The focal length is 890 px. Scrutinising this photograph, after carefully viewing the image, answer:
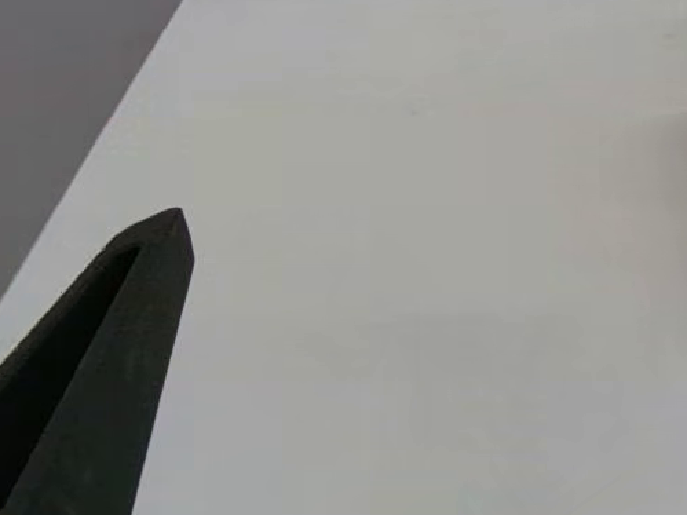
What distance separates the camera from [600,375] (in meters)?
0.36

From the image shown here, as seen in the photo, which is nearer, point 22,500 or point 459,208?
point 22,500

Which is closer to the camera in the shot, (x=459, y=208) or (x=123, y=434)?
(x=123, y=434)

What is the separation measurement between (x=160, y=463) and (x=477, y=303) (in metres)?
0.15

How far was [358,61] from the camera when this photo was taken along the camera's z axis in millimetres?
600

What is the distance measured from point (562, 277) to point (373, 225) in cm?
10.4

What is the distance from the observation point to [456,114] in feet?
1.74

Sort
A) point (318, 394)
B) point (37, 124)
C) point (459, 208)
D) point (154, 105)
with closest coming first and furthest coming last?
point (318, 394)
point (459, 208)
point (154, 105)
point (37, 124)

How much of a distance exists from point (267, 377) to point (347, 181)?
145 millimetres

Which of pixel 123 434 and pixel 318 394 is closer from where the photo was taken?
pixel 123 434

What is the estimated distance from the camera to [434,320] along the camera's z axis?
1.318 feet

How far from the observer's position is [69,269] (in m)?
0.47

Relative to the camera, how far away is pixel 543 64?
0.56 metres

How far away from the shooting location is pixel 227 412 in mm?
380

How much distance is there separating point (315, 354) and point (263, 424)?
0.138ft

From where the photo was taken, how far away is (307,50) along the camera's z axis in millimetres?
625

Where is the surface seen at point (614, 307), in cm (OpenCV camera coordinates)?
(12.3, 2.3, 38.9)

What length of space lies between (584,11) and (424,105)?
161 mm

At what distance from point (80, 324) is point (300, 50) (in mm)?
547

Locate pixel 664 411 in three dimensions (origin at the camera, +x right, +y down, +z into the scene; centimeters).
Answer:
(12.8, 6.1, 33.9)

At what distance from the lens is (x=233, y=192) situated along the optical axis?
1.659 feet

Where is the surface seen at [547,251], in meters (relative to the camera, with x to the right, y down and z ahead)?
(0.100, -0.003, 0.425)

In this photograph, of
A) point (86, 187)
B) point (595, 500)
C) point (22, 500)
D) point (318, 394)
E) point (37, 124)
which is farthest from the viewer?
point (37, 124)
